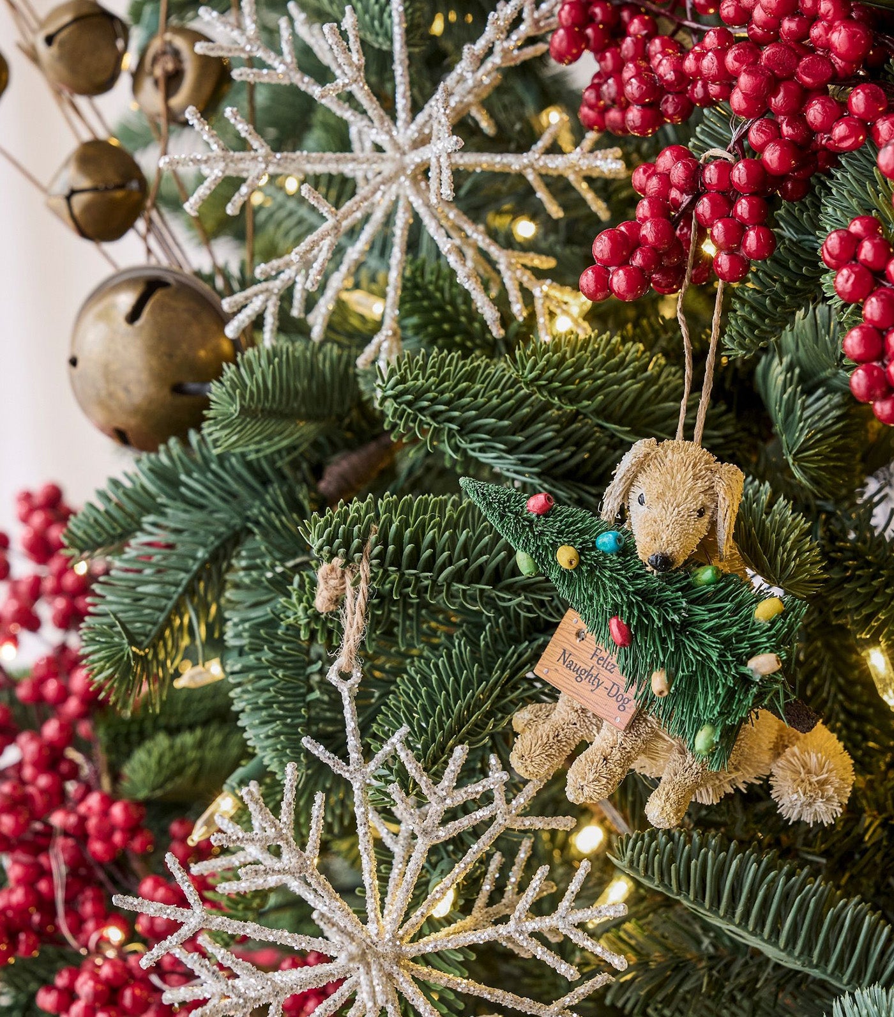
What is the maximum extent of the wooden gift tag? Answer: ~3.5 cm
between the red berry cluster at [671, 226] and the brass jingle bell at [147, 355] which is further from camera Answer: the brass jingle bell
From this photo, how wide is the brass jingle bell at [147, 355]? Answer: ~5.7 cm
